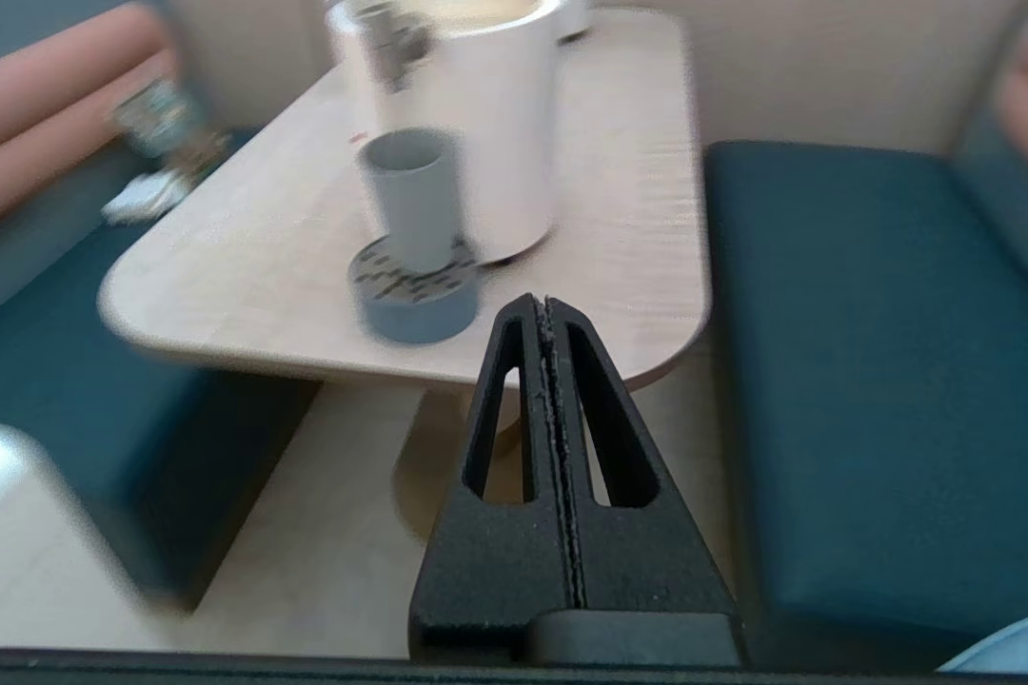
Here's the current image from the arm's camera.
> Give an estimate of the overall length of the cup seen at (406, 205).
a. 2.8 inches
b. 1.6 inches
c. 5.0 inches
c. 5.0 inches
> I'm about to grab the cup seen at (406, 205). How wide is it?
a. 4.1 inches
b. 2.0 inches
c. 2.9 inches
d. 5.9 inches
c. 2.9 inches
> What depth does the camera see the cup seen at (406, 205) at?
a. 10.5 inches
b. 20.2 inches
b. 20.2 inches
